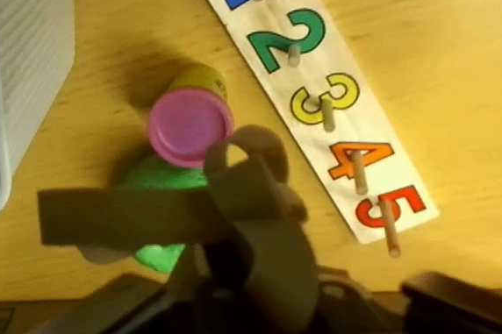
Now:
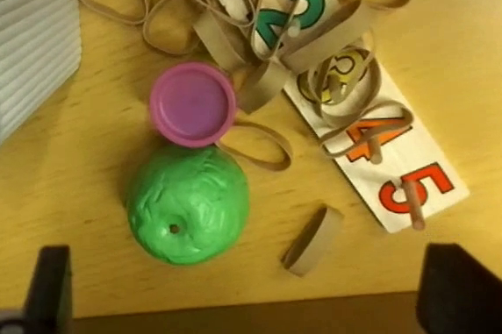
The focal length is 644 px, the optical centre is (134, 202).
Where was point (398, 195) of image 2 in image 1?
[374, 212]
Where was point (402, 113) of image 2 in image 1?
[386, 138]
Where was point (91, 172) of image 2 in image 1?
[77, 168]
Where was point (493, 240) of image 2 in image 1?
[454, 252]
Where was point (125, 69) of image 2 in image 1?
[117, 73]
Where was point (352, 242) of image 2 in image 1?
[324, 246]
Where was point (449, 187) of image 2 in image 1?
[421, 207]
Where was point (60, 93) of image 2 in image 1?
hidden
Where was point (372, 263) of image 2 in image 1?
[342, 265]
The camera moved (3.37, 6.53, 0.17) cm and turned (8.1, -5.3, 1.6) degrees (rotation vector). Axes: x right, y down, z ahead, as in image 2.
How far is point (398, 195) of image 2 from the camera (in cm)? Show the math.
Match in image 1: (374, 212)
Lens distortion: small
Corrected for the turn = (374, 212) rotated by (-8.1, 5.3, -1.6) degrees = (449, 298)
Parallax in y = 298 − 195 = 103 px
Pixels from centre = 298 − 202 = 96 px
Depth = (focal length × move down − pixels from centre × move ahead) / parallax = (644 × 6.53 − 96 × 0.17) / 103 = (4205.32 − 16.32) / 103 = 4189 / 103 = 40.7 cm
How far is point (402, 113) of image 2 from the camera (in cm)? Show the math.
Match in image 1: (386, 138)
Lens distortion: small
Corrected for the turn = (386, 138) rotated by (-8.1, 5.3, -1.6) degrees = (455, 220)
Parallax in y = 220 − 113 = 107 px
Pixels from centre = 220 − 202 = 18 px
Depth = (focal length × move down − pixels from centre × move ahead) / parallax = (644 × 6.53 − 18 × 0.17) / 107 = (4205.32 − 3.06) / 107 = 4202.26 / 107 = 39.3 cm
